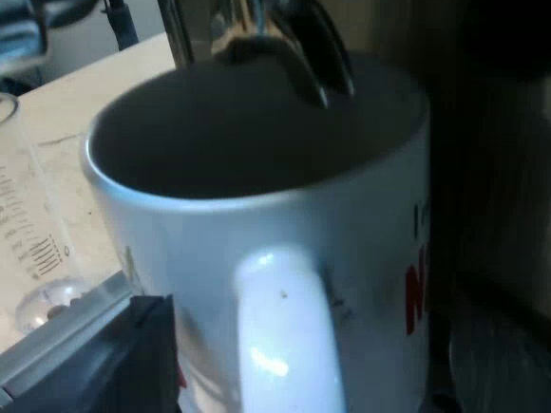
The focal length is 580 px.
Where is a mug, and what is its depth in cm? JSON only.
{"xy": [190, 242], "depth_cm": 11.2}
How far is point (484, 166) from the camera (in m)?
0.152
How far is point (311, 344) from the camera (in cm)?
9.7
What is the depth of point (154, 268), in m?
0.120
